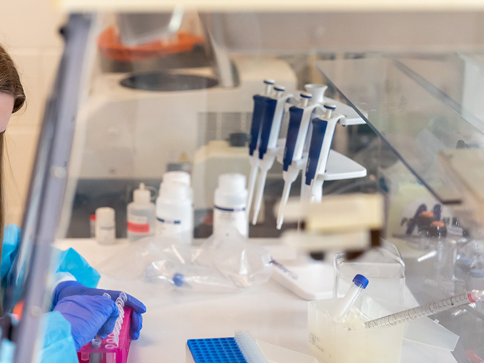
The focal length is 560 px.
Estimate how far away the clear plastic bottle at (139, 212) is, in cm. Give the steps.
Endpoints: (141, 182), (140, 238)
True size ≈ 14.6 cm
Size in the image = √((141 − 140)² + (238 − 182)²) = 56 px
Depth = focal length × true size / size in the image = 560 × 14.6 / 56 = 146.0 cm
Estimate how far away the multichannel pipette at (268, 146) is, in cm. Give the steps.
Endpoints: (282, 86), (247, 215)
True size ≈ 30.6 cm
Size in the image = √((282 − 247)² + (215 − 86)²) = 134 px
Depth = focal length × true size / size in the image = 560 × 30.6 / 134 = 127.9 cm
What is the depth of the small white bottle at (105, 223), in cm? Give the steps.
Endpoints: (105, 207), (105, 244)
True size ≈ 10.2 cm
Size in the image = 244 − 207 = 37 px
Depth = focal length × true size / size in the image = 560 × 10.2 / 37 = 154.4 cm
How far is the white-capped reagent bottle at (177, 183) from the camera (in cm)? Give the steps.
Endpoints: (159, 192), (193, 192)
True size ≈ 8.4 cm
Size in the image = 193 − 159 = 34 px
Depth = focal length × true size / size in the image = 560 × 8.4 / 34 = 138.4 cm
